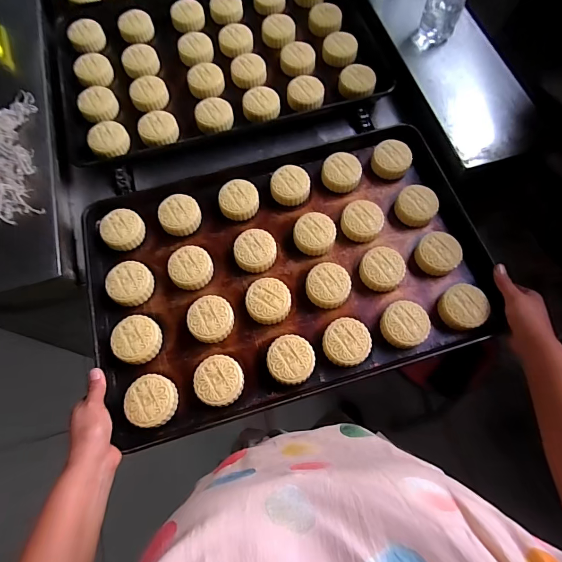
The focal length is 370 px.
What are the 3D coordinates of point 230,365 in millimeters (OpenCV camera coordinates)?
(-69, 115, 503)

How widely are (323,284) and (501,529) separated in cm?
36.3

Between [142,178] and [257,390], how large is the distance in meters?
0.43

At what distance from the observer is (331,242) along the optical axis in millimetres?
582

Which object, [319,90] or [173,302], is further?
[319,90]

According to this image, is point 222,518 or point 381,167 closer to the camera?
point 222,518

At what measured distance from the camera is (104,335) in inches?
21.06

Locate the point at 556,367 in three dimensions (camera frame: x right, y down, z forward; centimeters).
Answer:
(32.1, 10.0, 42.8)

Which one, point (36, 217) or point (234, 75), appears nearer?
point (36, 217)

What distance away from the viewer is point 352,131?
2.276 feet

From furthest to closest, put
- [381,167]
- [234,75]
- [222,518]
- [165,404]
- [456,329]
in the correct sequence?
[234,75], [381,167], [456,329], [165,404], [222,518]

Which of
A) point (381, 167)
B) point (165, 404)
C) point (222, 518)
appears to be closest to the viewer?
point (222, 518)

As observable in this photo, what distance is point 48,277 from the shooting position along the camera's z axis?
551 millimetres

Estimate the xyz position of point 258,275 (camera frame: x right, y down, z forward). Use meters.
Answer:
(-0.036, -0.009, 0.589)

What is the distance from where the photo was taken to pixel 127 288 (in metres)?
0.55

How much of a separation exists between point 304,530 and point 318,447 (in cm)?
14.4

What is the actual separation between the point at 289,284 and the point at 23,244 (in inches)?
16.65

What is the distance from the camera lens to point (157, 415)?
0.48 meters

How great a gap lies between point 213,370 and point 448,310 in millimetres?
346

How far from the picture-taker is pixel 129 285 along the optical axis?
0.55 m

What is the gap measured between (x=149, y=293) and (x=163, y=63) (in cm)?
52.1

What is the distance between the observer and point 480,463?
45.46 inches

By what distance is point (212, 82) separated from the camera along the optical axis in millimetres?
689
